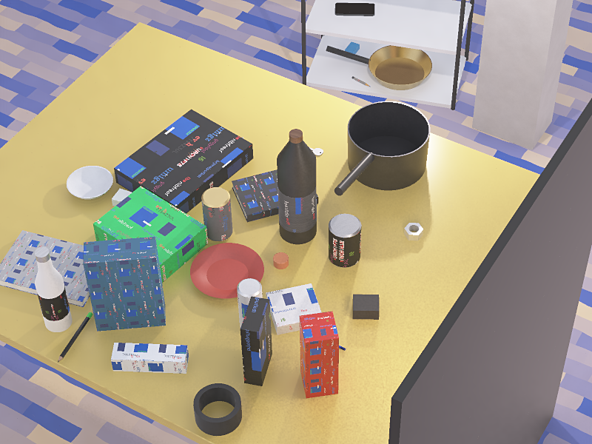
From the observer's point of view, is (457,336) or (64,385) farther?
(64,385)

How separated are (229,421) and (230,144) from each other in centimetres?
81.1

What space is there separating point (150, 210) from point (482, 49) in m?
1.77

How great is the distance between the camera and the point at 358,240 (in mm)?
2852

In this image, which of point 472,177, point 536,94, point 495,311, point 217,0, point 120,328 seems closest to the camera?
point 495,311

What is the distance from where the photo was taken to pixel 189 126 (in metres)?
3.16

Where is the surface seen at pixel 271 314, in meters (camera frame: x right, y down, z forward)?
(-0.053, 0.203, 2.787)

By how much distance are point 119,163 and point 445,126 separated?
1.81 metres

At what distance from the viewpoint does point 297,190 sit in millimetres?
2822

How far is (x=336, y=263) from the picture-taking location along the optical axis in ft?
9.49

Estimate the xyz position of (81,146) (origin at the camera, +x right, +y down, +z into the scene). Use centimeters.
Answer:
(-54.1, -19.0, 319.3)

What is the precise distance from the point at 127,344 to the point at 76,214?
459mm

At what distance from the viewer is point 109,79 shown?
337.3 centimetres

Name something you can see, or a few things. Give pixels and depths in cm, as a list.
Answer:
- plate [225,268]: 289.8 cm
- box [291,306]: 278.6 cm

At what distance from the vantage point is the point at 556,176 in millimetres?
2493

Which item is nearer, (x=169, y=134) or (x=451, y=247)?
(x=451, y=247)

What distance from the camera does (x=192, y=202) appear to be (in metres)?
3.02

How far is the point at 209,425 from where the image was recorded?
101.08 inches
